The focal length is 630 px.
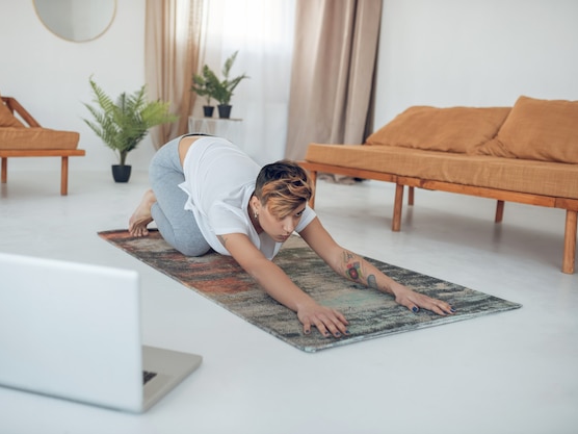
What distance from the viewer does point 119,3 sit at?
17.6 ft

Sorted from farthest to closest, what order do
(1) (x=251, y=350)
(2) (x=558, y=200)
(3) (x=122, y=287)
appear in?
(2) (x=558, y=200) → (1) (x=251, y=350) → (3) (x=122, y=287)

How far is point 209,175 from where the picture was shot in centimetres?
208

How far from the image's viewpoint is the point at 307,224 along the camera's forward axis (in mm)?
2016

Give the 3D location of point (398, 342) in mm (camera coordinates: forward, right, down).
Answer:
(1643, 285, 327)

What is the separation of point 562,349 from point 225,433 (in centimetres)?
99

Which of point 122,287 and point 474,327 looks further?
point 474,327

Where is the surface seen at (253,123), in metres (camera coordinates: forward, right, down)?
(6.03, -0.34, -0.90)

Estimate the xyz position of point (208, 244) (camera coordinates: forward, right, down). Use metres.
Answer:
(2.43, -0.31, 0.10)

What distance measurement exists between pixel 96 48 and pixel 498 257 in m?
3.93

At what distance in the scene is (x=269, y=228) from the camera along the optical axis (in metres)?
1.81

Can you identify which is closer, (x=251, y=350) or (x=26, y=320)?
(x=26, y=320)

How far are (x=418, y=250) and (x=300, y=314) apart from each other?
4.33ft

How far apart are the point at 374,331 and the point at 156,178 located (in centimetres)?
123

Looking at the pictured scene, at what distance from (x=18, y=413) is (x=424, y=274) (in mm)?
1610

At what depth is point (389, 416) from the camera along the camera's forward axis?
1.23 m

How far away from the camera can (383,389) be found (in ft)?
4.44

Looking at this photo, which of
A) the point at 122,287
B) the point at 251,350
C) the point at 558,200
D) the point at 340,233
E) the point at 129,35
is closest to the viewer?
the point at 122,287

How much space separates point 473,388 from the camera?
1.39m

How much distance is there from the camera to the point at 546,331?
1802mm

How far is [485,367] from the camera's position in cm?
151

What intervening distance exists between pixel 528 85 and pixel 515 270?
8.07ft

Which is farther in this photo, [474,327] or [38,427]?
[474,327]
